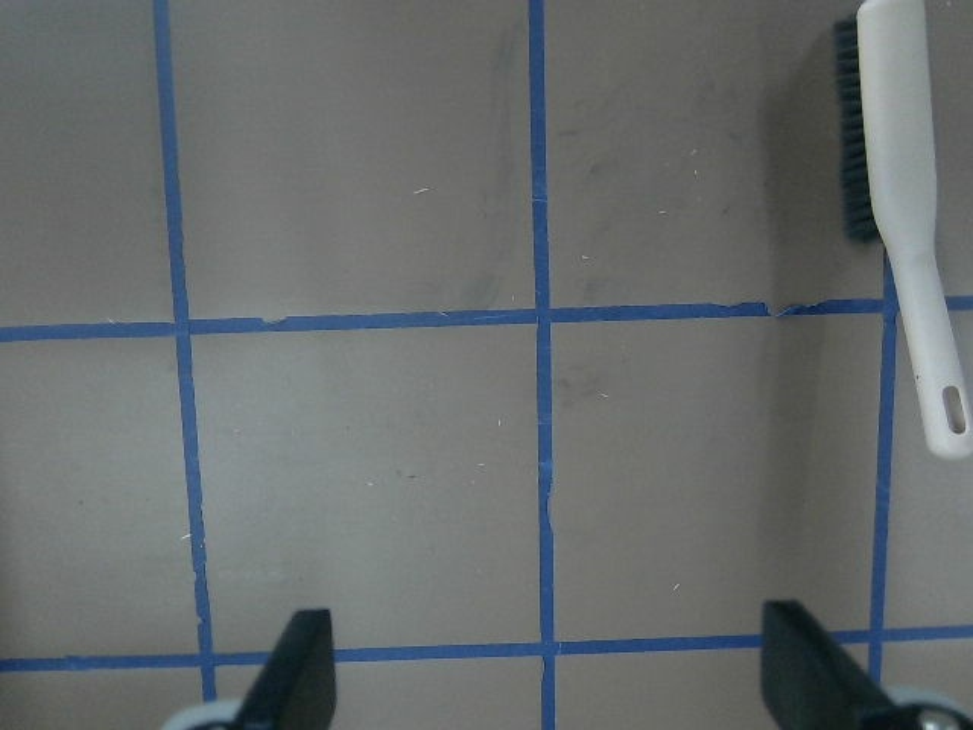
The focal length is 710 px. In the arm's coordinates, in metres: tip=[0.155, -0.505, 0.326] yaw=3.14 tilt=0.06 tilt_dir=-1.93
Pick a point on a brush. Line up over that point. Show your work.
Brush: at (879, 44)
Where the gripper would land: (502, 427)
Gap right in the image ≈ 0.224 m
Gap up in the image ≈ 0.227 m
Image right, in the arm's axes = (cos(yaw), sin(yaw)) = (cos(3.14), sin(3.14)) = (-1.000, 0.002)
Image up, in the arm's axes = (-sin(yaw), cos(yaw)) = (-0.002, -1.000)
Move = gap right · image right + gap up · image up = 0.224 · (-1.000, 0.002) + 0.227 · (-0.002, -1.000) = (-0.224, -0.227) m
Target = tip + move = (0.155, -0.505) + (-0.224, -0.227) = (-0.069, -0.732) m
Length of the move = √((-0.224)² + (-0.227)²) = 0.319 m
Lined up before moving (within 0.02 m)? 0.319 ≥ 0.02, so no
